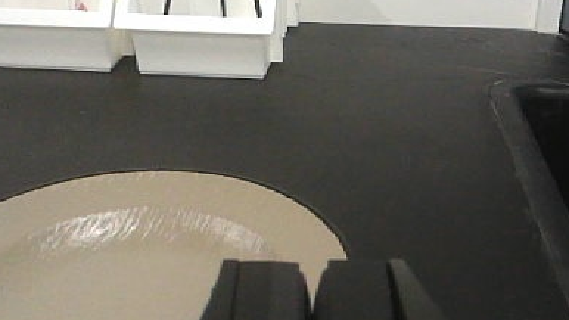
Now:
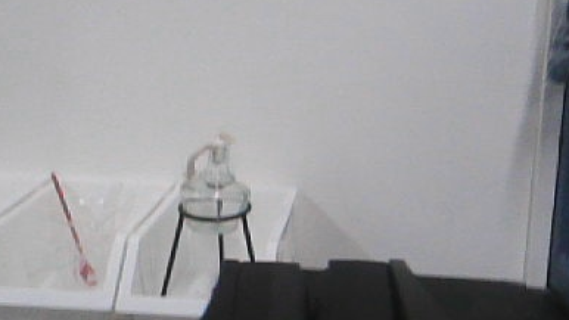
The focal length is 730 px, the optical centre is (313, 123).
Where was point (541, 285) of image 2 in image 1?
[553, 30]
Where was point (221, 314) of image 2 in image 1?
on the gripper
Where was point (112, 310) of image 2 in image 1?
[110, 27]
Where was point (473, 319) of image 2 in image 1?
[483, 53]
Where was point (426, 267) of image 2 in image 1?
[434, 16]
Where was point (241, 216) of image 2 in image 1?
out of view
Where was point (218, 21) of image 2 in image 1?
out of view
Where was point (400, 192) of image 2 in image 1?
out of view
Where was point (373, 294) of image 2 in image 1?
on the gripper
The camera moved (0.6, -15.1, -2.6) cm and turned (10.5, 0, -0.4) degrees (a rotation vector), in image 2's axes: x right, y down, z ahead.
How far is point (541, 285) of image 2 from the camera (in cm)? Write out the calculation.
Match in image 1: (553, 30)
Lens distortion: small
Without the rotation = (553, 30) rotated by (-10.5, 0, 0.4) degrees = (552, 166)
Parallax in y = 166 − 285 = -119 px
Pixels from centre = 166 − 123 = 43 px
Depth = (focal length × move down − pixels from centre × move ahead) ÷ parallax = (730 × (-15.1) − 43 × (-2.6)) ÷ (-119) = (-11023 − (-111.8)) ÷ (-119) = -10911.2 ÷ (-119) = 91.7 cm
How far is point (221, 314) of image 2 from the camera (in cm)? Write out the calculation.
Match in image 1: it moves with the camera, so can't triangulate
Estimated depth ≈ 9.8 cm
